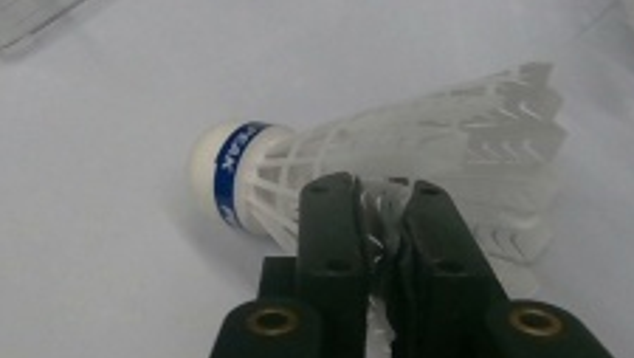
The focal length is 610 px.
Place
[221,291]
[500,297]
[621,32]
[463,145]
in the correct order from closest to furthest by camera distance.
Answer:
1. [500,297]
2. [463,145]
3. [221,291]
4. [621,32]

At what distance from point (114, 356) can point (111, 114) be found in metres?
0.072

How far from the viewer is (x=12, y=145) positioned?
177mm

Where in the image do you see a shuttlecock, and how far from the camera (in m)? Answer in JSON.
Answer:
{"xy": [387, 150], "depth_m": 0.119}

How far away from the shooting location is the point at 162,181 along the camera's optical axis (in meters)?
0.163

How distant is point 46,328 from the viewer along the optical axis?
0.147 meters

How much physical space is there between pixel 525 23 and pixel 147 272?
0.402ft

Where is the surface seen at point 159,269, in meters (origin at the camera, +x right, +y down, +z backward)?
(-0.039, 0.022, -0.150)

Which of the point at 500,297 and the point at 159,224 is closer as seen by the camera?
the point at 500,297

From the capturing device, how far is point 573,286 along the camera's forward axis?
0.438 feet

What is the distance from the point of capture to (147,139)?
17.1 cm

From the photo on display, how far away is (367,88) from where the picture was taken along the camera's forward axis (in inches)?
6.68

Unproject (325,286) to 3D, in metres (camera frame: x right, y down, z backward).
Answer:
(0.001, 0.014, -0.080)

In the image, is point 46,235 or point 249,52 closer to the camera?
point 46,235

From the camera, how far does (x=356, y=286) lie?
8.0cm

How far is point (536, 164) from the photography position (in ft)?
0.405

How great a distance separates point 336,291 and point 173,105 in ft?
0.368

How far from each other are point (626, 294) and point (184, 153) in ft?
0.375
